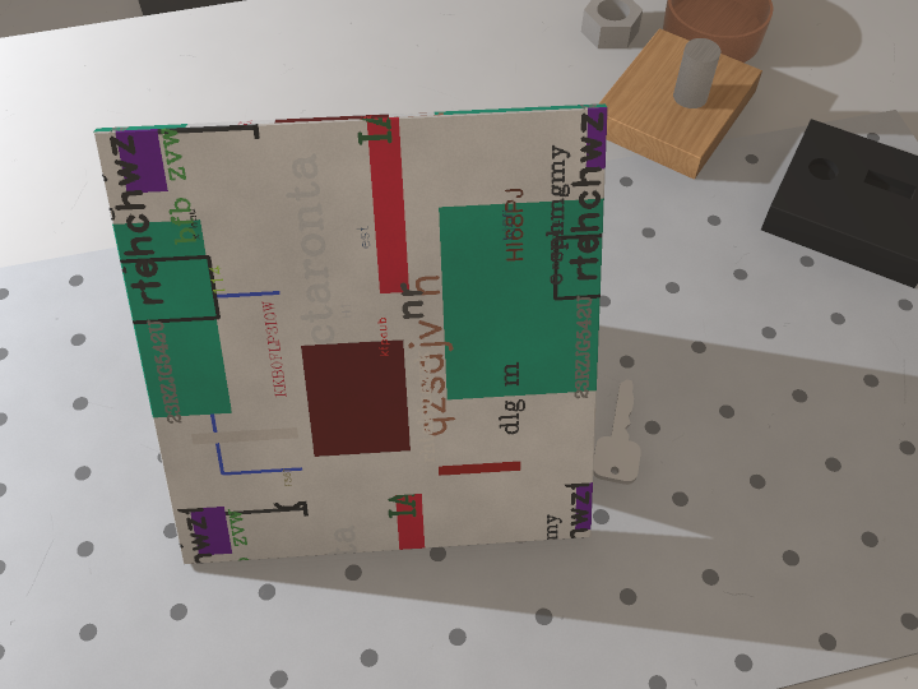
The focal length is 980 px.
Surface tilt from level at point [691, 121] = 0°
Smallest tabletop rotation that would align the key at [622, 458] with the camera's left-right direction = 77°
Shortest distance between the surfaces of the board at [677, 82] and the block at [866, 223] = 3.9 cm
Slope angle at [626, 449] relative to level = 0°
